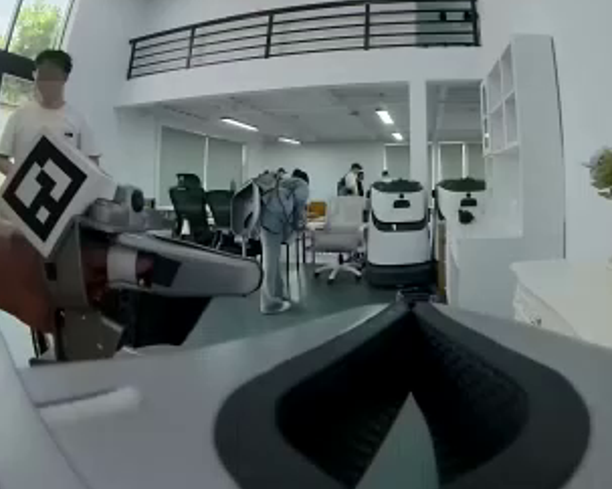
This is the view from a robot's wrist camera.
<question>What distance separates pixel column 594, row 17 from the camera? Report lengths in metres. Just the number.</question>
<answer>0.59</answer>
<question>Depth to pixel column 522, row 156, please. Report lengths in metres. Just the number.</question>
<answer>1.23</answer>
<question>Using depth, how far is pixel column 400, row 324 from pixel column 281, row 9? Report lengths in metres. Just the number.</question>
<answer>4.77</answer>
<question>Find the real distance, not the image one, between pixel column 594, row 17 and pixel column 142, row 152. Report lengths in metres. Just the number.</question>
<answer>6.65</answer>
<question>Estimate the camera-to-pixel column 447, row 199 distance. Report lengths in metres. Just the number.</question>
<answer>2.60</answer>
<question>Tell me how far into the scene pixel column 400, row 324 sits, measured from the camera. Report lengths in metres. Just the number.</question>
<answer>0.10</answer>
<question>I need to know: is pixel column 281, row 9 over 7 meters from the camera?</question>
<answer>no</answer>
